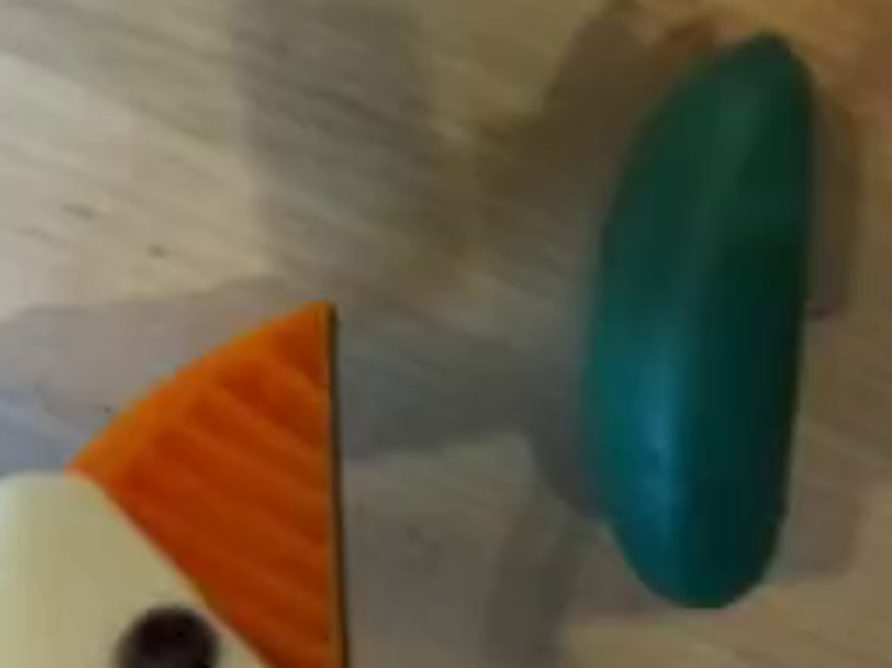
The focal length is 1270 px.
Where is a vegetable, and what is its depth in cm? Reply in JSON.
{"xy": [701, 316], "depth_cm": 18.5}
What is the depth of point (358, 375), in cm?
20.9
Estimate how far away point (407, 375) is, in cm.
21.1
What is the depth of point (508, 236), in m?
0.206
